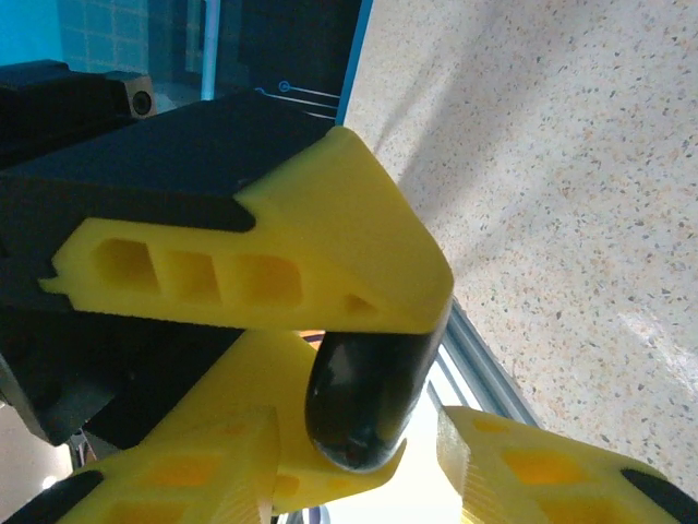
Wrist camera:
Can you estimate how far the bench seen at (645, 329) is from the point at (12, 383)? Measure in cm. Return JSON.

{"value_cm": 25.5}

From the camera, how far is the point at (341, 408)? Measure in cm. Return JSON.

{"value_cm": 7.8}

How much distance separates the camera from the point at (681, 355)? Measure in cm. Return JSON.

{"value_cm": 19.9}

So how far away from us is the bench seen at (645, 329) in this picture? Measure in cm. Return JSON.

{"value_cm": 21.5}

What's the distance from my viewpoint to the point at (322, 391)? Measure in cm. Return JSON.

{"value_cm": 7.9}

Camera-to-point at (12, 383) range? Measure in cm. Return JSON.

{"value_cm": 9.1}

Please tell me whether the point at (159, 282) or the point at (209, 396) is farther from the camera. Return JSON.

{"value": "point at (209, 396)"}

